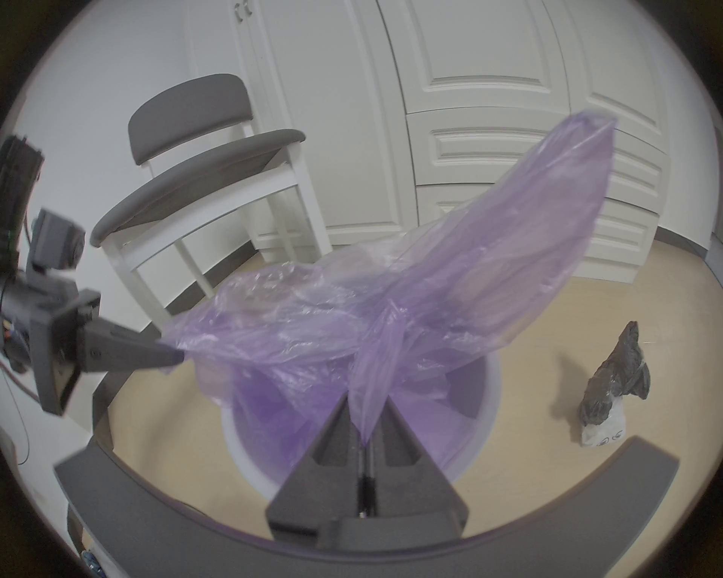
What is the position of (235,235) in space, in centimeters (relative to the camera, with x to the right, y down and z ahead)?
(-73.4, -32.0, 99.9)

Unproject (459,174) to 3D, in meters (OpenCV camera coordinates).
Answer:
(0.241, -0.284, 0.406)

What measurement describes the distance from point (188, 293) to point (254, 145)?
0.92 metres

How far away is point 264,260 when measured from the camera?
3.179ft

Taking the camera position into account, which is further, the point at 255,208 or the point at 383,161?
the point at 255,208

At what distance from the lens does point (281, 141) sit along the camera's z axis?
0.24 m

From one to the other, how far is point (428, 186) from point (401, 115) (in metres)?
0.19

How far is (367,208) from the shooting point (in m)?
0.57

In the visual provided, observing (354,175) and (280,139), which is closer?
(280,139)

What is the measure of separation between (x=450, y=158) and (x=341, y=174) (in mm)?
307

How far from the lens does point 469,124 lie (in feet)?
1.05

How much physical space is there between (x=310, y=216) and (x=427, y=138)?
340 mm

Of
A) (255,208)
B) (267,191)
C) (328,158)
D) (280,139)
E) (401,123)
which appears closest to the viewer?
(280,139)

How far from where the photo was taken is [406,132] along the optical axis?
389mm

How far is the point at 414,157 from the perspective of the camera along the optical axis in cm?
42.3

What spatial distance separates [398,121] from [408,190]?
0.594 feet

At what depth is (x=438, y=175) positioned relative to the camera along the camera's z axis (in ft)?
1.41

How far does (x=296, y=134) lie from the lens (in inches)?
9.89

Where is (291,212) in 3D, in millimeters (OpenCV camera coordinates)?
(-264, -291, 683)

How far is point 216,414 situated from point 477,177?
85.0cm

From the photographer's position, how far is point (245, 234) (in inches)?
41.63

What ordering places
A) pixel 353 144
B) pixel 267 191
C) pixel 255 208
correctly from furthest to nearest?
pixel 255 208 > pixel 353 144 > pixel 267 191
